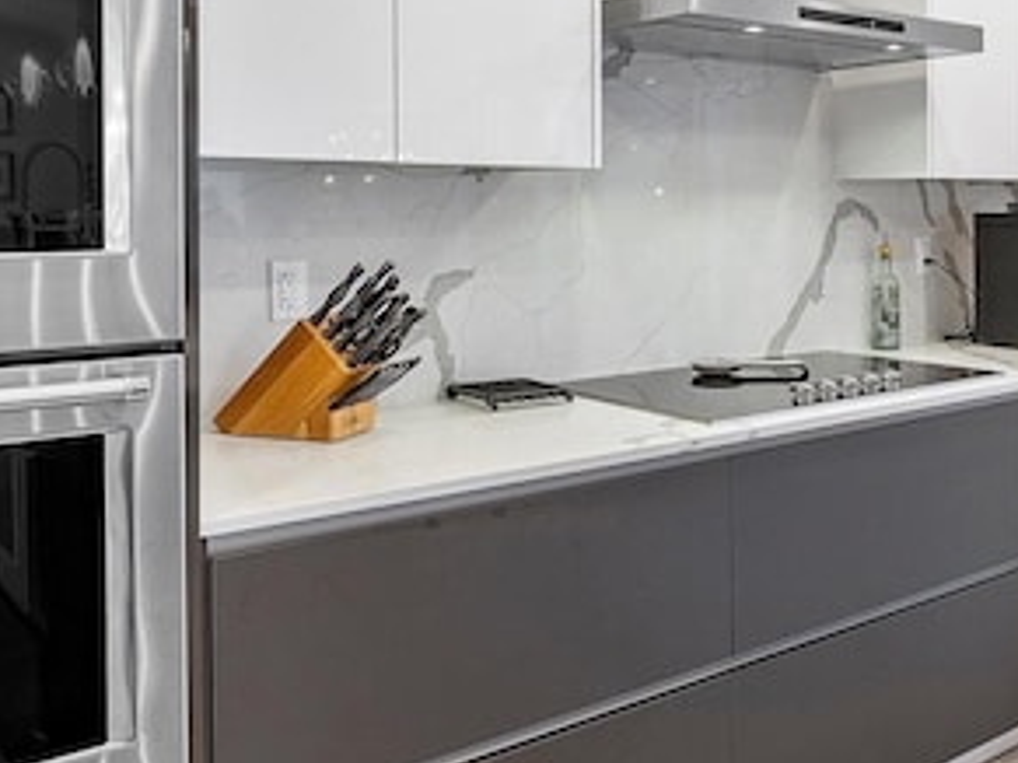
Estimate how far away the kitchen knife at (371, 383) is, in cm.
212.1
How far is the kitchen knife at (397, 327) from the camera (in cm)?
210.2
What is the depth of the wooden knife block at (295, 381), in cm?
201.4
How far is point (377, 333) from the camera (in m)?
2.09
